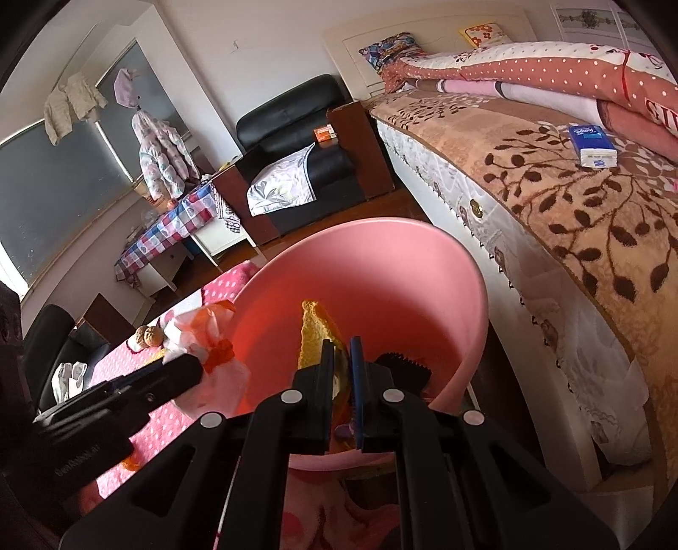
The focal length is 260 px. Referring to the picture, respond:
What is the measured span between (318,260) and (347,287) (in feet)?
0.149

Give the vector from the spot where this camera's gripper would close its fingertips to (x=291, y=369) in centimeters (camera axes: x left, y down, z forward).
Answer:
(5.5, 6.4, 14.4)

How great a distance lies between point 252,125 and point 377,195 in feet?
3.441

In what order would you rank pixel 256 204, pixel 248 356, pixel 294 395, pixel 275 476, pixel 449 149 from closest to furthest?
pixel 275 476, pixel 294 395, pixel 248 356, pixel 449 149, pixel 256 204

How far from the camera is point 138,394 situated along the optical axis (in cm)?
8.5

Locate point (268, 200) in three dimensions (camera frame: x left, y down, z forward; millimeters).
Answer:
(382, -419, 1320)

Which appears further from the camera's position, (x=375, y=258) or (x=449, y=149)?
(x=449, y=149)

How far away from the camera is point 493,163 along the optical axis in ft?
0.947

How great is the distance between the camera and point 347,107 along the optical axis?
1056mm

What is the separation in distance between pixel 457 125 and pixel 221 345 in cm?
54.9

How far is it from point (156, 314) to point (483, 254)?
87.30 inches

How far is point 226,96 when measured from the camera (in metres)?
1.505

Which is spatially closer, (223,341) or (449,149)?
(223,341)

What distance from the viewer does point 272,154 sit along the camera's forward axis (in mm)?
1574

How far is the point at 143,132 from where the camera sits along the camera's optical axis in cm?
122.5

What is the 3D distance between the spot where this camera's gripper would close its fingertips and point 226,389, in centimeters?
7.4

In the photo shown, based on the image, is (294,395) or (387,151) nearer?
(294,395)

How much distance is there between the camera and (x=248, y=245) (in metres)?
1.721

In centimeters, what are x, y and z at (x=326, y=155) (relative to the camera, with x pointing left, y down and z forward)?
(7.4, -63.9, 124.1)

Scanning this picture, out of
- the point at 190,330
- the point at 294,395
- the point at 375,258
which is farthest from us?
the point at 375,258

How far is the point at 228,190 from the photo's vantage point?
4.315 feet

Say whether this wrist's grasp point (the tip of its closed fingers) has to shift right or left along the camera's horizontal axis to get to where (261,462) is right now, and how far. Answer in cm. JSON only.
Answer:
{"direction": "left", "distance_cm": 2.1}

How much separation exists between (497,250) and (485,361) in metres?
0.318

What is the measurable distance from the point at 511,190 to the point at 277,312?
1.012ft

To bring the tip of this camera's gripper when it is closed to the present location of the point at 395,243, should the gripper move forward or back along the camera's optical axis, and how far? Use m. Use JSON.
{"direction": "forward", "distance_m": 0.113}

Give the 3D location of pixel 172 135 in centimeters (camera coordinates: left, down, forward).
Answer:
(122.0, -104.2, 139.1)

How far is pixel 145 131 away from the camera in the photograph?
1.236 meters
